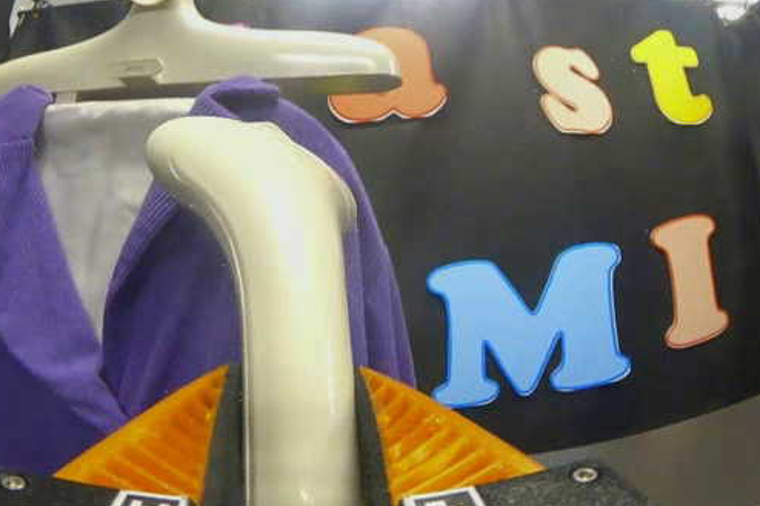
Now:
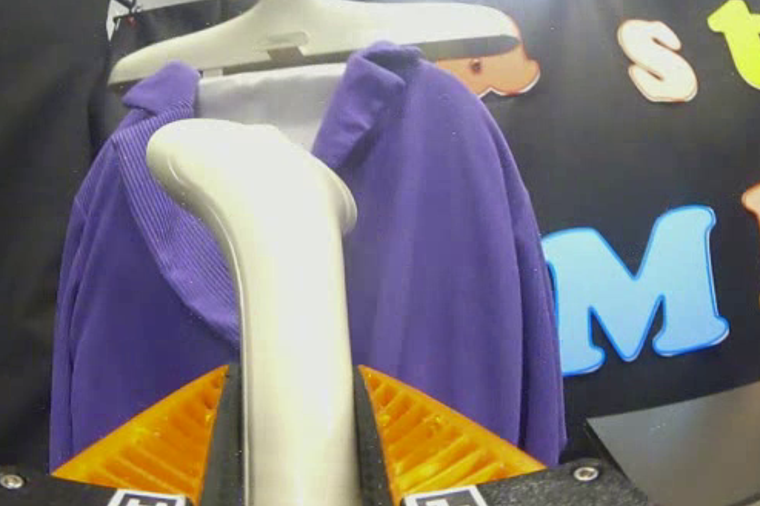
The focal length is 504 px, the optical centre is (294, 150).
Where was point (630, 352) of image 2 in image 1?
[525, 387]
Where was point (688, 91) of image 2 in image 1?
[602, 123]
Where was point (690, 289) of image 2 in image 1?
[590, 326]
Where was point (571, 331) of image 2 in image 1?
[464, 363]
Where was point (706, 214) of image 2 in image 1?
[612, 251]
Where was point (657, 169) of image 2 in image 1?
[563, 203]
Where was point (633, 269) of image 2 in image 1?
[531, 304]
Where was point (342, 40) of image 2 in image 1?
[202, 70]
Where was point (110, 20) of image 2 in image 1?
[13, 16]
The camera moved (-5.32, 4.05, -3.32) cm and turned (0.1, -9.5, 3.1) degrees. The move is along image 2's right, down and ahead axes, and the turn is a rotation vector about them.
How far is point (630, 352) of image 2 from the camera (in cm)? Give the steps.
In image 1: (525, 387)
Lens distortion: too large to triangulate
Depth ≈ 65.7 cm
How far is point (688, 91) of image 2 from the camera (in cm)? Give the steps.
In image 1: (602, 123)
Lens distortion: too large to triangulate
Depth ≈ 80.3 cm
